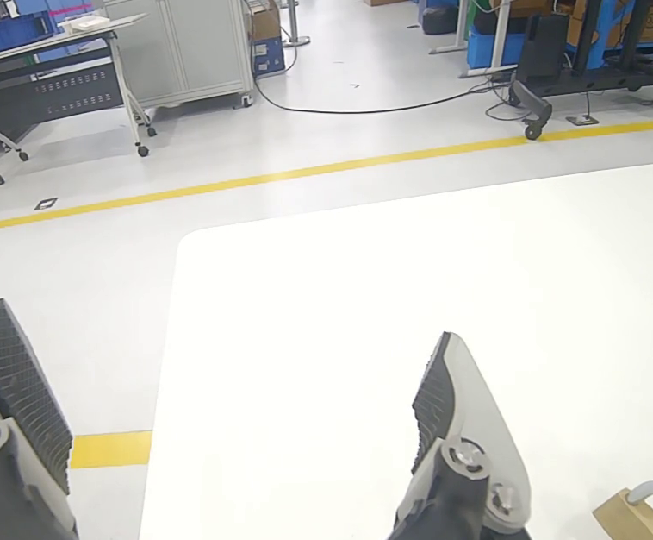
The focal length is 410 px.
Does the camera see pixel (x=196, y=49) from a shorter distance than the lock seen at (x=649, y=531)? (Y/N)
N.

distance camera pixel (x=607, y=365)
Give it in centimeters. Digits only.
34.8

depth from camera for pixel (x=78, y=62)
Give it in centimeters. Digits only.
229.1

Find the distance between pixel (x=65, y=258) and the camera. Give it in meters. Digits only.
1.599

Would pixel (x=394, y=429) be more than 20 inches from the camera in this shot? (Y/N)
N.

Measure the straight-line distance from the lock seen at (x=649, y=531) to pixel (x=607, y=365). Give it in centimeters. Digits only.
14.1

